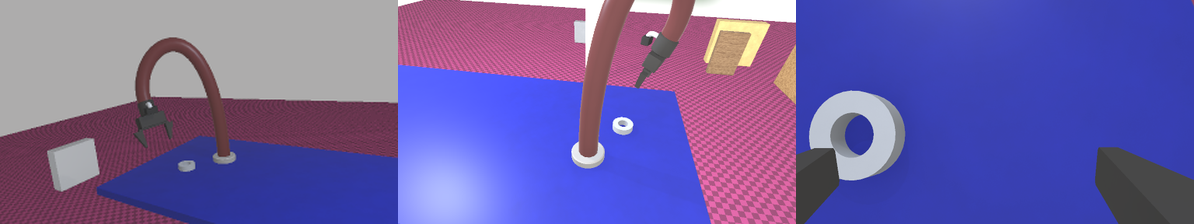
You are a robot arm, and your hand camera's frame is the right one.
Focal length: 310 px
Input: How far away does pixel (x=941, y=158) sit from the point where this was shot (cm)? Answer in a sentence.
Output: The camera sees pixel (x=941, y=158) at a depth of 23.6 cm.
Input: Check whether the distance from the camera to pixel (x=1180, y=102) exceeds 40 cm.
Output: no
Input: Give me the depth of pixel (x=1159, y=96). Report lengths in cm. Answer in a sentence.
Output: The distance between the lens and pixel (x=1159, y=96) is 22.7 cm.
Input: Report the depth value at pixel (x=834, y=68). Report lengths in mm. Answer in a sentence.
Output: From the viewpoint of this photo, pixel (x=834, y=68) is 247 mm away.
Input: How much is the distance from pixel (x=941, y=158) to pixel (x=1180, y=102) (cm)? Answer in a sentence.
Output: The 3D distance between pixel (x=941, y=158) and pixel (x=1180, y=102) comes to 17.9 cm.
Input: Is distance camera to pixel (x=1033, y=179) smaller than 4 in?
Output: no
